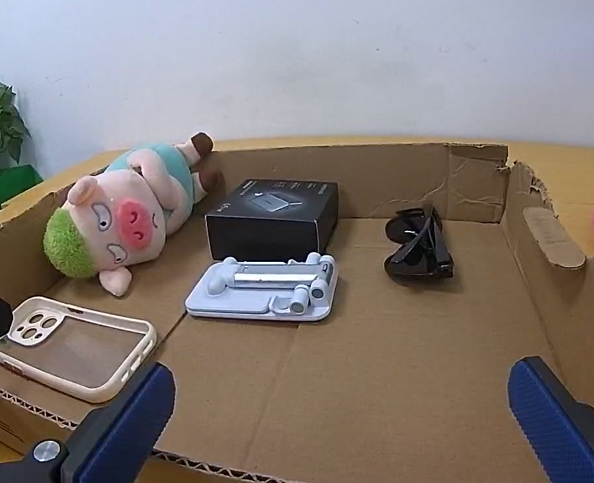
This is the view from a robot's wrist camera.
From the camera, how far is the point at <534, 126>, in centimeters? about 74.8 centimeters
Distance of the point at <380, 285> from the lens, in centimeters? about 30.0 centimeters
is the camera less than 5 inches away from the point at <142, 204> no
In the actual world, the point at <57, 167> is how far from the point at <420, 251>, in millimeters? about 1200 millimeters
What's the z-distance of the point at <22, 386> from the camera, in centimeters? about 21.9 centimeters
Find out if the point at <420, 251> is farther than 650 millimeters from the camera no
